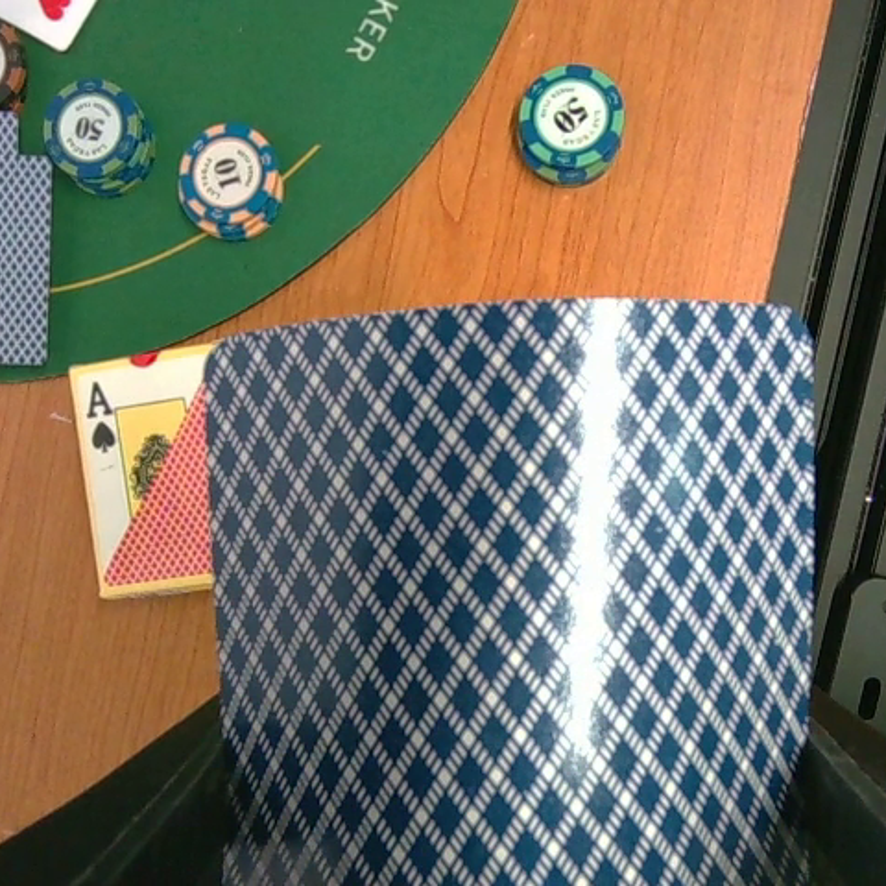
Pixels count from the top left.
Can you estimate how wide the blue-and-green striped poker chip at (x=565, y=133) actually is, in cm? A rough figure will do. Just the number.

4

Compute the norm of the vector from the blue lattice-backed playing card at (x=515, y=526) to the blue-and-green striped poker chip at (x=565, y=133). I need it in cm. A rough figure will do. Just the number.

25

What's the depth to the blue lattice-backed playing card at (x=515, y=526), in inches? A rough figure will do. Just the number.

2

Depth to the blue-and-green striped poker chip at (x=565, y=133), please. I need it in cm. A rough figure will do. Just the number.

27

